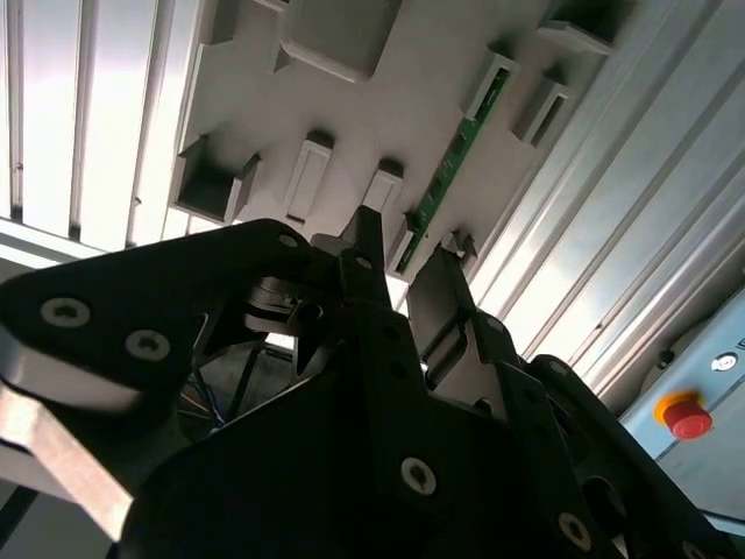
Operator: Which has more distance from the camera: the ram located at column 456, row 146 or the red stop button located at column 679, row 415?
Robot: The red stop button is deeper.
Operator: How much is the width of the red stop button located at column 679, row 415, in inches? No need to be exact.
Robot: My estimate is 1 inch.
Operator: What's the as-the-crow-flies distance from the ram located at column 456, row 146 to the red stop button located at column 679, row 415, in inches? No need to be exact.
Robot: 10 inches
